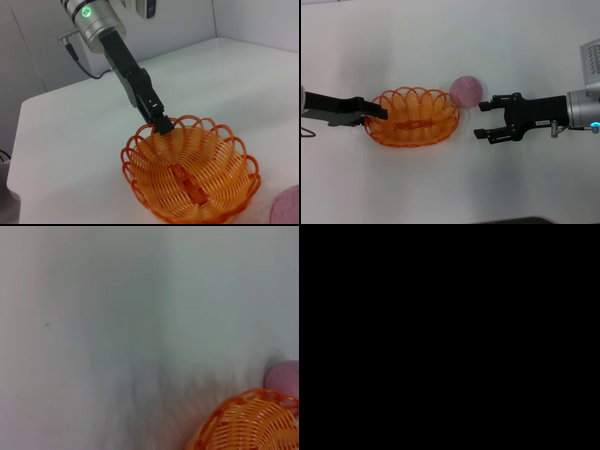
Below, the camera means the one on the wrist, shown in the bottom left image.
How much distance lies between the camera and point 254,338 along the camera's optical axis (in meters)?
0.31

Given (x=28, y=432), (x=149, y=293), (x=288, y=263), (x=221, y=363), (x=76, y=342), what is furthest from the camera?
(x=288, y=263)

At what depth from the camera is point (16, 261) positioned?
16.2 cm

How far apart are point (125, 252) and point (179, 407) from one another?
0.12 meters

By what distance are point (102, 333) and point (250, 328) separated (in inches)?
7.40

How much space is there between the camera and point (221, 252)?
0.30 m

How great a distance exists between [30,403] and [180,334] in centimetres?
13.1

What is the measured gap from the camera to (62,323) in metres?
0.17

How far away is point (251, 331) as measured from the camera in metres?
0.31

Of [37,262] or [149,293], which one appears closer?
[37,262]

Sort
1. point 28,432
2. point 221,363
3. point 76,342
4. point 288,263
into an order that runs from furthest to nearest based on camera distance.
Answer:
1. point 288,263
2. point 221,363
3. point 76,342
4. point 28,432

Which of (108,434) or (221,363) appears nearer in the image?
(108,434)

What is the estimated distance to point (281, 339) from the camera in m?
0.35

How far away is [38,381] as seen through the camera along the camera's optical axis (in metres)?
0.16

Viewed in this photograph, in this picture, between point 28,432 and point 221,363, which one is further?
point 221,363

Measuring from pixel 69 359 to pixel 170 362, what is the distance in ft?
0.28

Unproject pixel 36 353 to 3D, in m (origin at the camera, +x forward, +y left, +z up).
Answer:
(0.158, 0.061, -0.008)

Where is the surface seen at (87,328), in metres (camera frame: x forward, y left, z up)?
(0.183, 0.038, 0.007)

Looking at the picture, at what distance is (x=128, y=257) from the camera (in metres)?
0.22

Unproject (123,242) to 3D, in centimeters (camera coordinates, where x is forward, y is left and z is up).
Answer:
(21.7, 1.7, 7.4)

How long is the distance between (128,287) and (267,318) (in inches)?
8.10

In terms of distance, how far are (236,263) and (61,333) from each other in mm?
227

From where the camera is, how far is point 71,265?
0.18 metres
